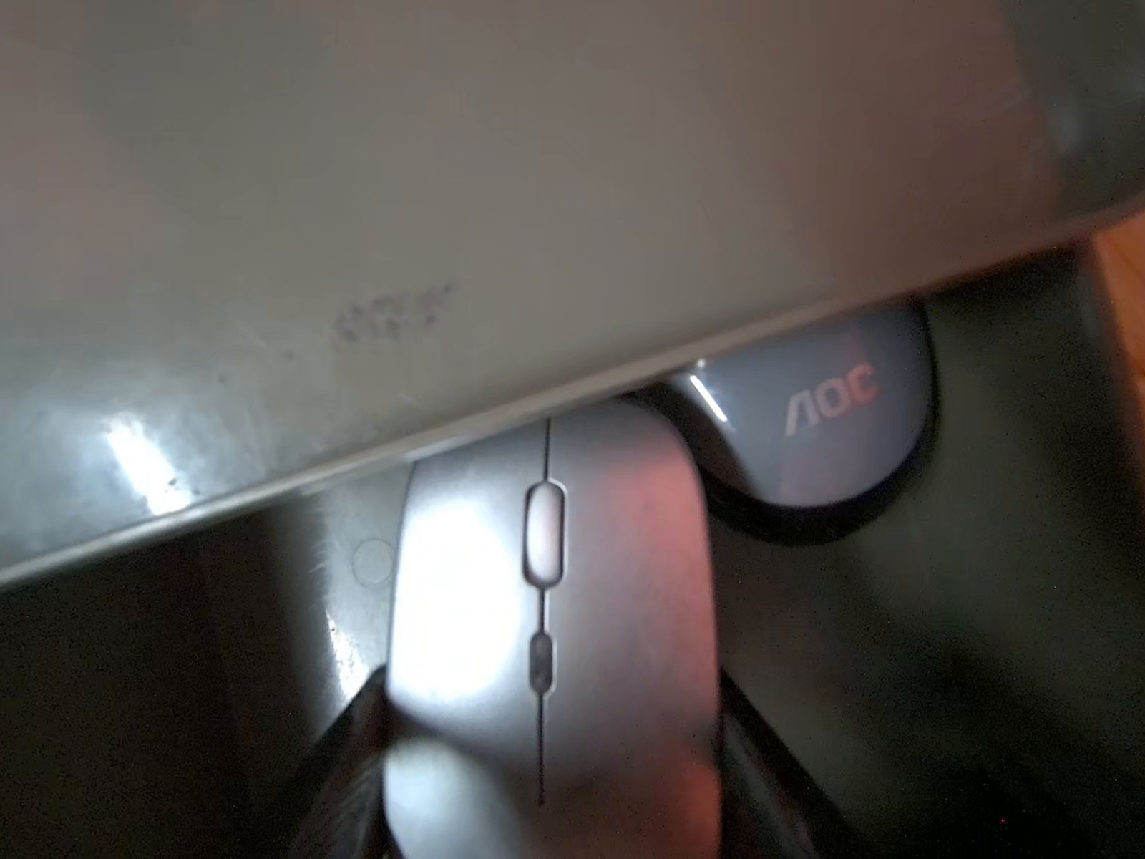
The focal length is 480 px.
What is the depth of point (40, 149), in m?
0.064
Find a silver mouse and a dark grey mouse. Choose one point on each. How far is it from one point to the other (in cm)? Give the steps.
Silver mouse: pixel (552, 654), depth ≈ 8.8 cm
Dark grey mouse: pixel (800, 416), depth ≈ 8.8 cm
Difference across the image ≈ 6.1 cm
Depth difference = 8.8 - 8.8 = 0.0 cm
Distance = √(difference across the image² + depth difference²) = √(6.1² + 0.0²) = 6.1 cm
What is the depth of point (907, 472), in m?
0.094
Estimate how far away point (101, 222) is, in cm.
6.4
